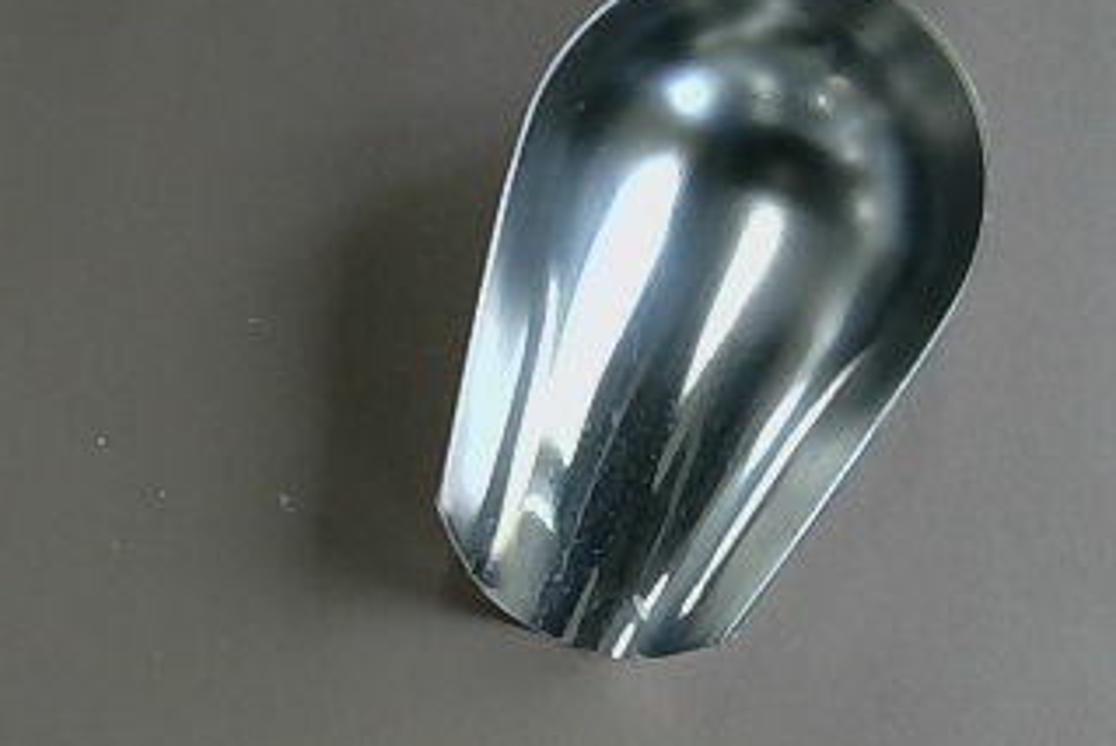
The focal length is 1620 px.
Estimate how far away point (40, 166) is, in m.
0.375
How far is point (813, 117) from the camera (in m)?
0.348
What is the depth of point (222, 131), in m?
0.377
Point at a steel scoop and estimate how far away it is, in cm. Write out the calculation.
Location: (732, 243)
Edges: (522, 137), (970, 249)
Span in the image = sqrt((970 - 522)^2 + (249 - 137)^2) = 462 px
Real span: about 9.6 cm
Distance = focal length * real span / span in the image = 1620 * 9.6 / 462 = 33.7 cm
